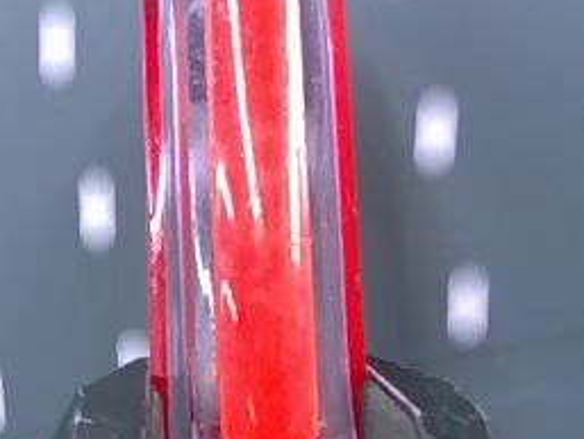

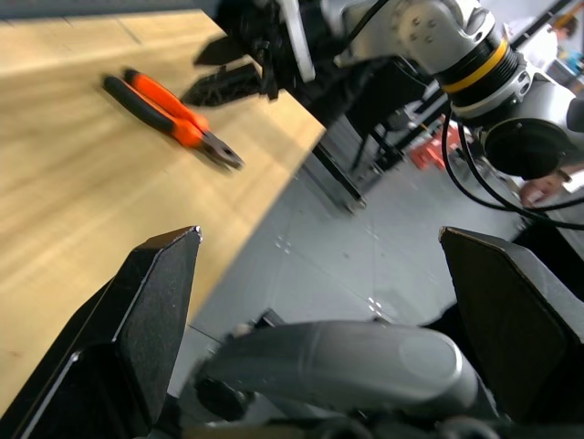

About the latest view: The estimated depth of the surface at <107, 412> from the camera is 6.2 cm.
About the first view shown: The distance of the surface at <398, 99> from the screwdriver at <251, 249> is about 5.0 cm.
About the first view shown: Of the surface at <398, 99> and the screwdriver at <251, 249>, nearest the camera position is the screwdriver at <251, 249>.
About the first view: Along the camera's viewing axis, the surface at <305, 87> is 9.4 cm out.
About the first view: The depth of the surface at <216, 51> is 9.4 cm.
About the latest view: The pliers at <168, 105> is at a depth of 37.5 cm.
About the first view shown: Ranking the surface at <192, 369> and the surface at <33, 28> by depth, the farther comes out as the surface at <33, 28>.
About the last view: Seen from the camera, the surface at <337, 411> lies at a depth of 42.8 cm.
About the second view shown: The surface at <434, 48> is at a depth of 28.4 cm.
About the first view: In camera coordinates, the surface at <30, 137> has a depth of 13.1 cm.
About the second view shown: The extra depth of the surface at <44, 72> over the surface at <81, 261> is 7.8 cm.
